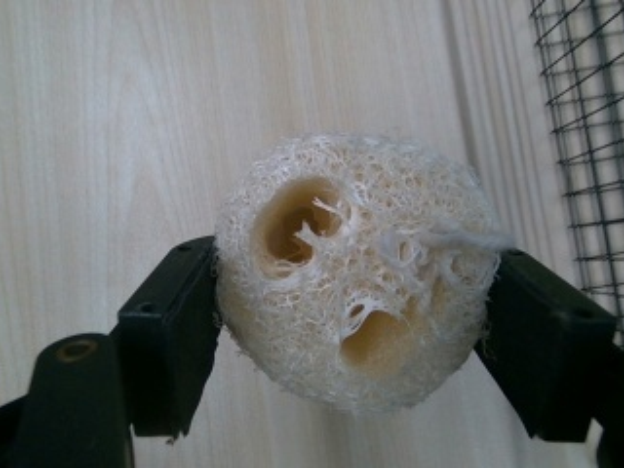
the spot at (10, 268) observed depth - 171 millimeters
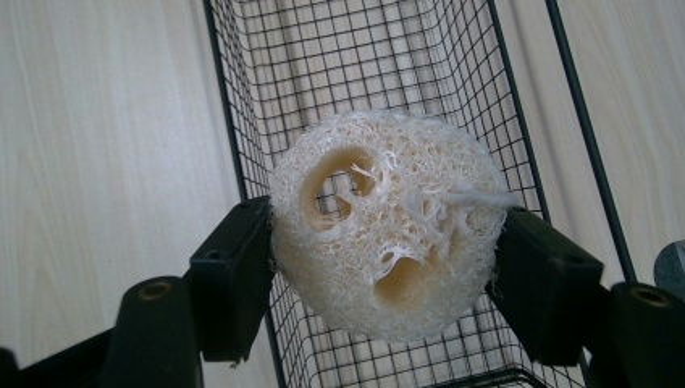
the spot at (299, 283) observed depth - 84 millimeters
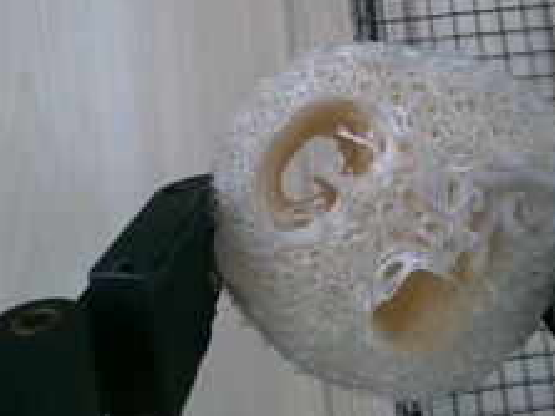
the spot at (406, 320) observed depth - 80 millimeters
